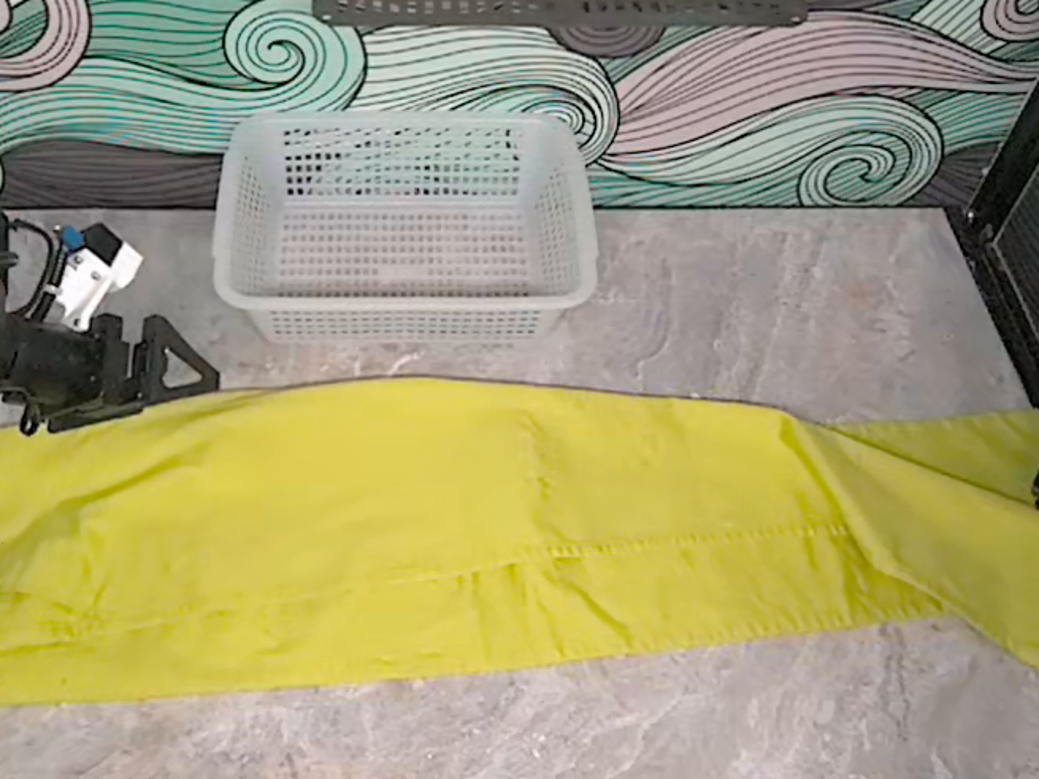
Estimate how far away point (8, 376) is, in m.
0.795
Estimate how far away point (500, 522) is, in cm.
98.5
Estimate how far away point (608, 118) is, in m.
1.195
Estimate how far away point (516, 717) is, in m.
0.892
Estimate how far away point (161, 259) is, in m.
1.207
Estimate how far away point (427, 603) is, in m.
0.944
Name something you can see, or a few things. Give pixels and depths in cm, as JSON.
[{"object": "white plastic mesh basket", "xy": [341, 230], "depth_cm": 121.4}]
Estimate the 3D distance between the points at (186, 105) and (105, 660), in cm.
55.8
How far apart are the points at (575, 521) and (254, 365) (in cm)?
33.6
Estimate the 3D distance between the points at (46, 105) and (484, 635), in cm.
67.6
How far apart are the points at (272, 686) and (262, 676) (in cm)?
1.0
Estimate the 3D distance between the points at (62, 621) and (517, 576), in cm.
37.0
